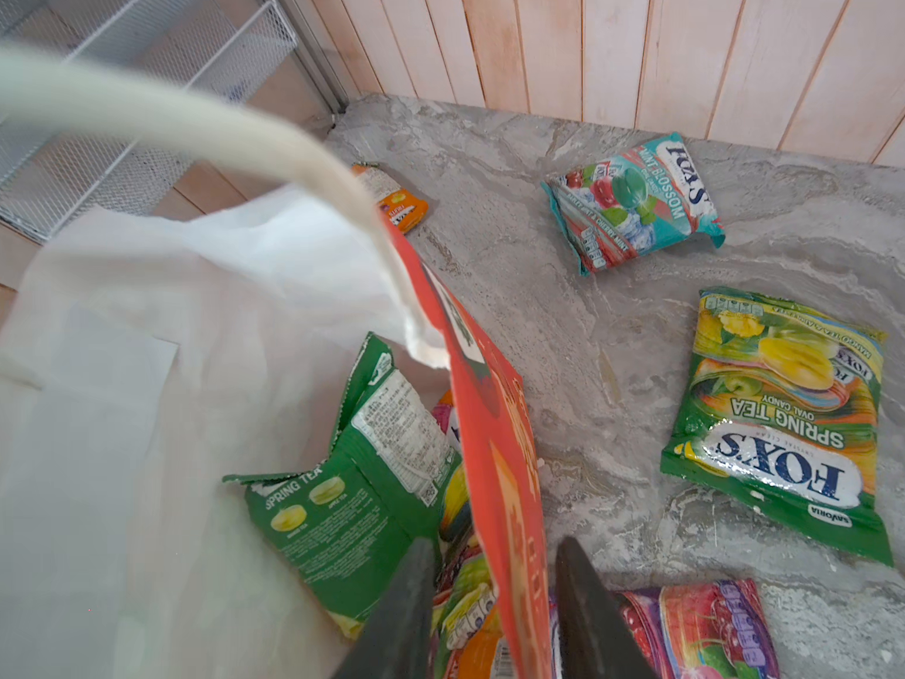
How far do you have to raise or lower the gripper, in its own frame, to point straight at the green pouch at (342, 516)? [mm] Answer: 92 millimetres down
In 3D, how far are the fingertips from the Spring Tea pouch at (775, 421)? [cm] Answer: 26.8 centimetres
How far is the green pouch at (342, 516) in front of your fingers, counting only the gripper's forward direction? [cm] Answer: 8.9 centimetres
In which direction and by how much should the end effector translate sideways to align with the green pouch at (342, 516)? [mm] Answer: 80 millimetres to the left
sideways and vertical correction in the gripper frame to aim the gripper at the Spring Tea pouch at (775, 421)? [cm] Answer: 20.1 centimetres to the right, 8.6 centimetres down
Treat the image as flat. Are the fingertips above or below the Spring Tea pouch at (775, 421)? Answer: below
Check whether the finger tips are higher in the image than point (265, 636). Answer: yes
